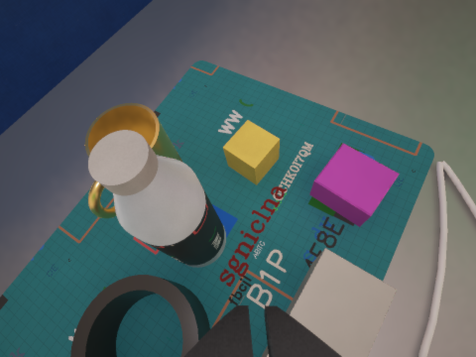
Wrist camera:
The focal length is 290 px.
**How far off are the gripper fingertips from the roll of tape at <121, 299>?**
Approximately 180 mm

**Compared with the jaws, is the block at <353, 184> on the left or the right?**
Right

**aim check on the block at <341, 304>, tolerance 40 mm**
Nope

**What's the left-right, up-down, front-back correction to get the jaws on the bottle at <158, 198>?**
Left: 49 mm, up: 18 mm, forward: 58 mm

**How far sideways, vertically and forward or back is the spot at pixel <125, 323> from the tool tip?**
Left: 107 mm, down: 138 mm, forward: 120 mm

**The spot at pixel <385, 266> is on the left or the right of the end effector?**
Right

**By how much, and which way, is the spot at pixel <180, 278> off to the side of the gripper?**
Left: 58 mm

